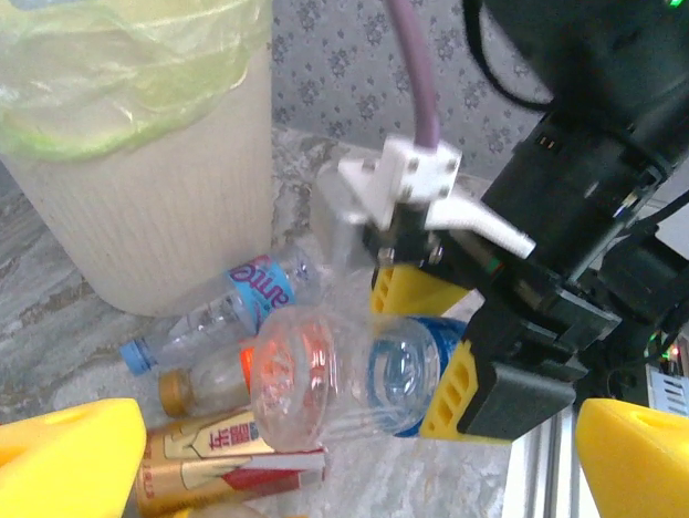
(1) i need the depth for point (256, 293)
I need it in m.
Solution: 0.418
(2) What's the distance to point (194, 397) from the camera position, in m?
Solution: 0.385
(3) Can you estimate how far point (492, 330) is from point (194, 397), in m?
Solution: 0.306
